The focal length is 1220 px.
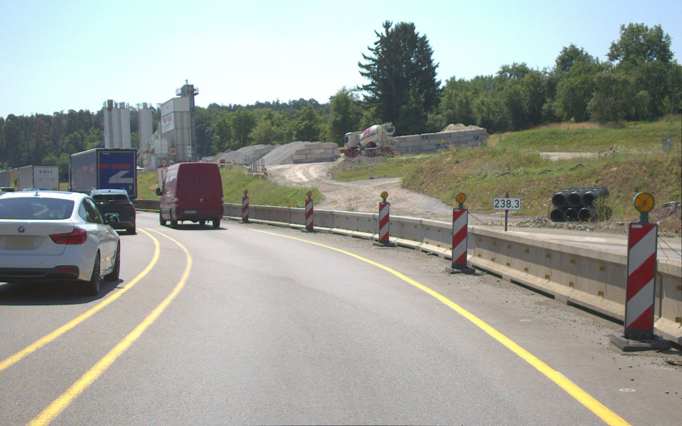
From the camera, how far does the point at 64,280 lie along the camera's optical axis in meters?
15.8

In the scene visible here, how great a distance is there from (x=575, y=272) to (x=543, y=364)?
6.21 meters

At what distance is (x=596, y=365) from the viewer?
10.5 meters

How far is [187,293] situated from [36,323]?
3.94m

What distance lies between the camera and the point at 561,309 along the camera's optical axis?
1538cm

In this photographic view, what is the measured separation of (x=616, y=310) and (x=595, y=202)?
4496 cm

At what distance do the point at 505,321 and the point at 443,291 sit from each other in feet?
13.3

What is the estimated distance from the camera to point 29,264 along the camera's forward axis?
15608 mm

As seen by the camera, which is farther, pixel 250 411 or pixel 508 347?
pixel 508 347

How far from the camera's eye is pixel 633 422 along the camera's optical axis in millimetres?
8056

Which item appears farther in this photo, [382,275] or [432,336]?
[382,275]

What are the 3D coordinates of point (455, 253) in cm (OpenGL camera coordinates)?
(260, -99, -2710)

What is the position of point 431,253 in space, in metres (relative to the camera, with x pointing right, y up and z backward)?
(2.13, -1.03, -28.14)

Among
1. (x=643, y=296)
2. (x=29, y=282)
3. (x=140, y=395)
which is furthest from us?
(x=29, y=282)

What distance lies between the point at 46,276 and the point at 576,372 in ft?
26.2

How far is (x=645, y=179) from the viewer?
64767mm

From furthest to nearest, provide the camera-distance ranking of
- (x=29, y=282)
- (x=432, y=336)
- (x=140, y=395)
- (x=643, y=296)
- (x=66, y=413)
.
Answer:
(x=29, y=282), (x=432, y=336), (x=643, y=296), (x=140, y=395), (x=66, y=413)

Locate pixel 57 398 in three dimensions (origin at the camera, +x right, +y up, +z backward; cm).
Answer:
(-203, -136, -877)

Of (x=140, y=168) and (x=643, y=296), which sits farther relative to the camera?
(x=140, y=168)

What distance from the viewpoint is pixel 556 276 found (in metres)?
17.7

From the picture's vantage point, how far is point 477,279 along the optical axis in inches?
797

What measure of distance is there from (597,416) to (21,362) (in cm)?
508

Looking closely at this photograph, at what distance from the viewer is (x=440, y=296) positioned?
17.2 m
